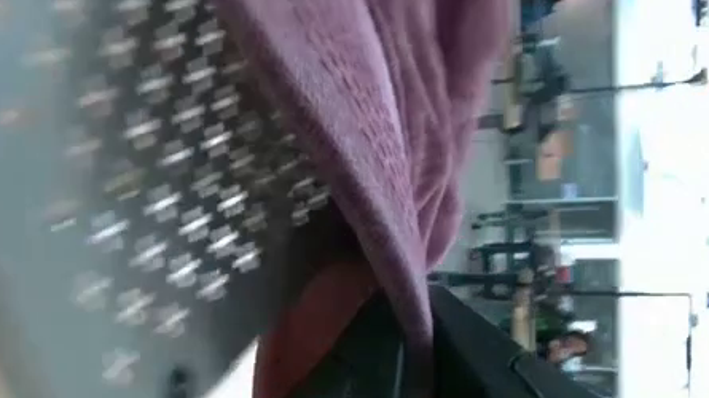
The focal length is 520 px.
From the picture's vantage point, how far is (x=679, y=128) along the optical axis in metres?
3.364

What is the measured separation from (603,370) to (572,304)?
0.523m

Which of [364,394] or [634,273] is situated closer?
[364,394]

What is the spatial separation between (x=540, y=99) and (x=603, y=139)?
549 millimetres

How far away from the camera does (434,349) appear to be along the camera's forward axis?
83 mm

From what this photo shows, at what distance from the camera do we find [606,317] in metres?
3.557

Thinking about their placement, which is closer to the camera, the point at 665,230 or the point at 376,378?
the point at 376,378

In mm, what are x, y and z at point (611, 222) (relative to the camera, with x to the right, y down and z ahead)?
(1761, 159, 3502)

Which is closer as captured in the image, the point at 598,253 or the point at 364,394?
the point at 364,394

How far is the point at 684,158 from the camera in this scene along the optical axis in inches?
133.31

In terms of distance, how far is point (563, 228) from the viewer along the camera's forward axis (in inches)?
141.07

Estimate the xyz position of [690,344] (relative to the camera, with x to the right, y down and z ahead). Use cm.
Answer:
(232.3, 100.7, 346.7)

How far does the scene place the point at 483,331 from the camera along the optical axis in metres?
0.080

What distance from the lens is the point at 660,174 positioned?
341.0cm

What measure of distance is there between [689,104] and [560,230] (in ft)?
3.769

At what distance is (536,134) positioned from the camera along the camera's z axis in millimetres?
3343

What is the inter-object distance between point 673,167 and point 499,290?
142.3cm
